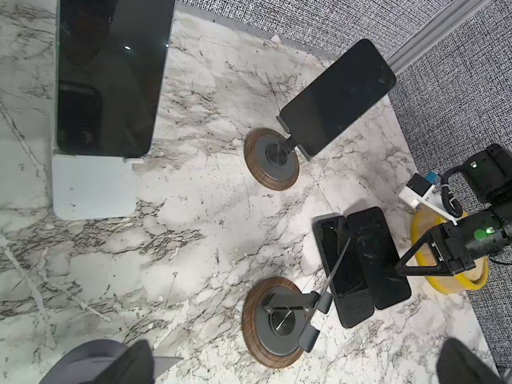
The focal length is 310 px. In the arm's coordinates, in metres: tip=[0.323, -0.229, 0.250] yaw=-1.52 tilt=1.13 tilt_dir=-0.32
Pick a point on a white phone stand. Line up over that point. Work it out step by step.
White phone stand: pixel (93, 189)
Where the gripper would land: (121, 364)
Gap right in the image ≈ -0.060 m
Gap up in the image ≈ 0.133 m
Image right, in the arm's axes = (cos(yaw), sin(yaw)) = (cos(-1.52), sin(-1.52)) = (0.051, -0.999)
Image up, in the arm's axes = (-sin(yaw), cos(yaw)) = (0.999, 0.051)
Move = gap right * image right + gap up * image up = -0.060 * (0.051, -0.999) + 0.133 * (0.999, 0.051) = (0.130, 0.067) m
Target = tip + move = (0.323, -0.229) + (0.130, 0.067) = (0.453, -0.162) m
Distance to move = sqrt(0.130^2 + 0.067^2) = 0.146 m
Already lined up (within 0.02 m)? 0.146 >= 0.02, so no
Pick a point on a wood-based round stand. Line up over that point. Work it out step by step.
Wood-based round stand: pixel (277, 159)
Where the gripper would land: (121, 364)
Gap right in the image ≈ 0.139 m
Gap up in the image ≈ 0.241 m
Image right, in the arm's axes = (cos(yaw), sin(yaw)) = (cos(-1.52), sin(-1.52)) = (0.051, -0.999)
Image up, in the arm's axes = (-sin(yaw), cos(yaw)) = (0.999, 0.051)
Move = gap right * image right + gap up * image up = 0.139 * (0.051, -0.999) + 0.241 * (0.999, 0.051) = (0.248, -0.127) m
Target = tip + move = (0.323, -0.229) + (0.248, -0.127) = (0.571, -0.356) m
Distance to move = sqrt(0.248^2 + (-0.127)^2) = 0.279 m
Already lined up (within 0.02 m)? 0.279 >= 0.02, so no
